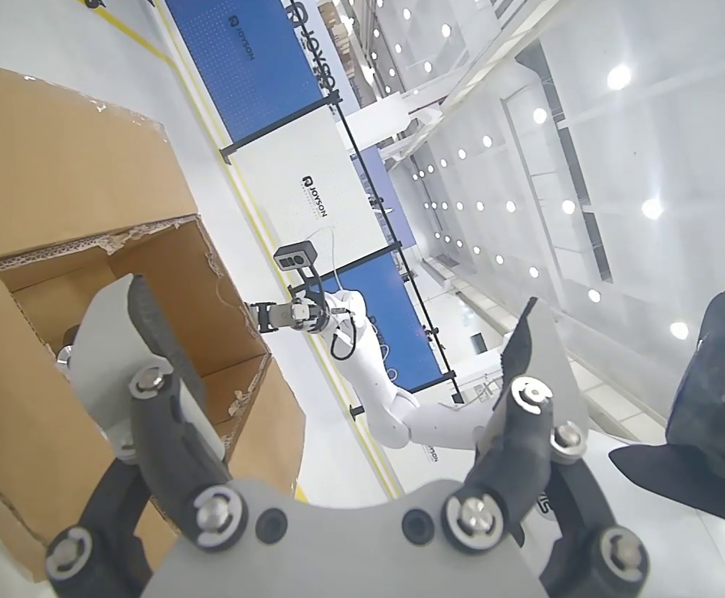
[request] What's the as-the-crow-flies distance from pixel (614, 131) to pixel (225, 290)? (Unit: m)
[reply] About 5.545 metres.
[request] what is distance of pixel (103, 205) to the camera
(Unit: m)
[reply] About 0.272 metres.
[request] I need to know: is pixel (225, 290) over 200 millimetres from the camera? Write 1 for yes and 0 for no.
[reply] 1
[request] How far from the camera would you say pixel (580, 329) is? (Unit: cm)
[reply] About 616.6 centimetres.
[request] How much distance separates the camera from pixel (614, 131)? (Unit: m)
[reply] About 4.267 metres.
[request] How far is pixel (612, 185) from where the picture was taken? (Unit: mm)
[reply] About 4622 millimetres.
